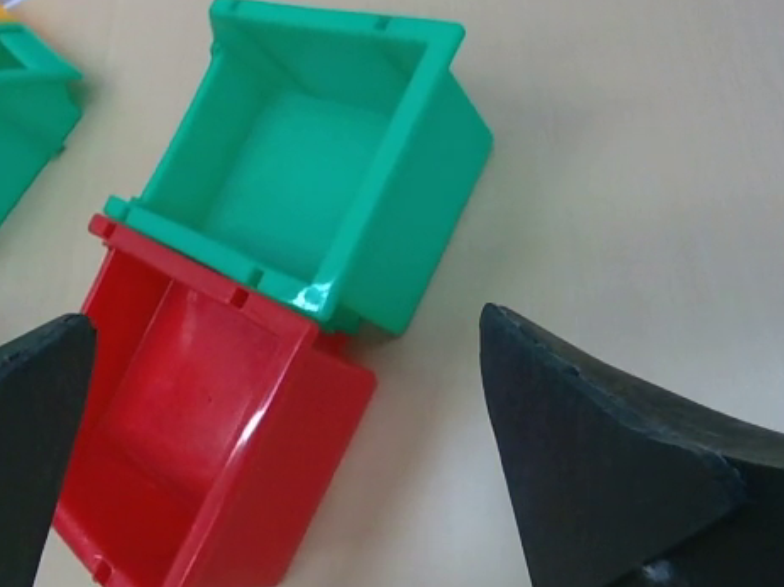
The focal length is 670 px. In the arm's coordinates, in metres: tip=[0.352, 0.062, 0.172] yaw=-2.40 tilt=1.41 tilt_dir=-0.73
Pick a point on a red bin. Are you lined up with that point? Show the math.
Red bin: at (224, 413)
Spot straight below the gripper: (500, 446)
Gap right in the picture ≈ -0.134 m
Gap up in the picture ≈ 0.032 m
Picture right, in the arm's axes = (cos(yaw), sin(yaw)) = (cos(-2.40), sin(-2.40)) = (-0.737, -0.675)
Picture up, in the arm's axes = (-sin(yaw), cos(yaw)) = (0.675, -0.737)
Move = gap right * picture right + gap up * picture up = -0.134 * (-0.737, -0.675) + 0.032 * (0.675, -0.737) = (0.120, 0.067) m
Target = tip + move = (0.352, 0.062) + (0.120, 0.067) = (0.472, 0.129) m
Length of the move = sqrt(0.120^2 + 0.067^2) = 0.137 m
Lined up (within 0.02 m)? 0.137 >= 0.02, so no
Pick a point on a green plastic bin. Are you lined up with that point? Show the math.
Green plastic bin: at (317, 171)
Spot straight below the gripper: (500, 446)
Gap right in the picture ≈ -0.072 m
Gap up in the picture ≈ 0.148 m
Picture right, in the arm's axes = (cos(yaw), sin(yaw)) = (cos(-2.40), sin(-2.40)) = (-0.737, -0.675)
Picture up, in the arm's axes = (-sin(yaw), cos(yaw)) = (0.675, -0.737)
Move = gap right * picture right + gap up * picture up = -0.072 * (-0.737, -0.675) + 0.148 * (0.675, -0.737) = (0.153, -0.060) m
Target = tip + move = (0.352, 0.062) + (0.153, -0.060) = (0.505, 0.002) m
Length of the move = sqrt(0.153^2 + (-0.060)^2) = 0.164 m
Lined up (within 0.02 m)? 0.164 >= 0.02, so no
